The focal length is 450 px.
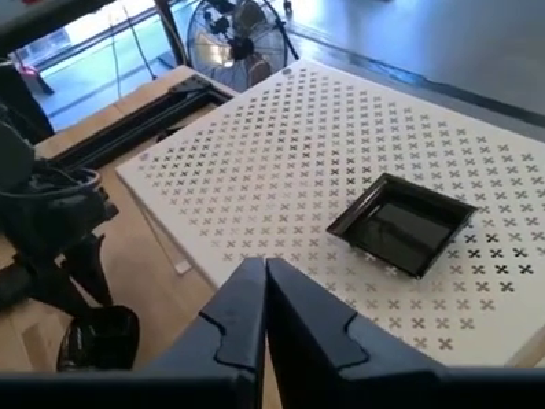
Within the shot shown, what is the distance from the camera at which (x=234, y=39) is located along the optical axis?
2175mm

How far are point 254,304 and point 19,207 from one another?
0.372m

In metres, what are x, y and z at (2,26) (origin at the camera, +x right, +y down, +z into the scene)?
(-0.583, -0.384, 0.891)

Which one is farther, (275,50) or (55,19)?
(275,50)

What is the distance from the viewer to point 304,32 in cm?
288.2

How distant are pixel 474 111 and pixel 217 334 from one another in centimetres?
211.9

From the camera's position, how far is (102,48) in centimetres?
343.2

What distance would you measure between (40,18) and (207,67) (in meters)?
1.430

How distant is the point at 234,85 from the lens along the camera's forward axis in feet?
7.451

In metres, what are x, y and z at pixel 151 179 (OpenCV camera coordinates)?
(-0.105, -0.022, 0.376)

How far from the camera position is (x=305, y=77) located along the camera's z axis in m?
0.445

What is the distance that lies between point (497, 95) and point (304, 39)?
4.123ft

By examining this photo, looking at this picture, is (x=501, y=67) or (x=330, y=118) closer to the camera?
(x=330, y=118)

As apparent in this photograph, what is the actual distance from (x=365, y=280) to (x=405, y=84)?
212.8 centimetres

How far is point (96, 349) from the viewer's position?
411 mm

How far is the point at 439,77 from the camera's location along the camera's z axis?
7.222ft

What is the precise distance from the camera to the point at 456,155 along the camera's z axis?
32.3 centimetres

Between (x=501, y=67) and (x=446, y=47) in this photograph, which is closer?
(x=501, y=67)

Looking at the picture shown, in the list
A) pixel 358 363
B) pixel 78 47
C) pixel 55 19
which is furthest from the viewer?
pixel 78 47

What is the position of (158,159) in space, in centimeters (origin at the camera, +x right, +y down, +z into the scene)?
(-10.5, -4.1, 39.8)

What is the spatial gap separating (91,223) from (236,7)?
217.8 centimetres

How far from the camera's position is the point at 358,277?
0.871 feet

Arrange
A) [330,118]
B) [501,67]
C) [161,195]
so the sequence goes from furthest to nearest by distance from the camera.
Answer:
[501,67] → [330,118] → [161,195]
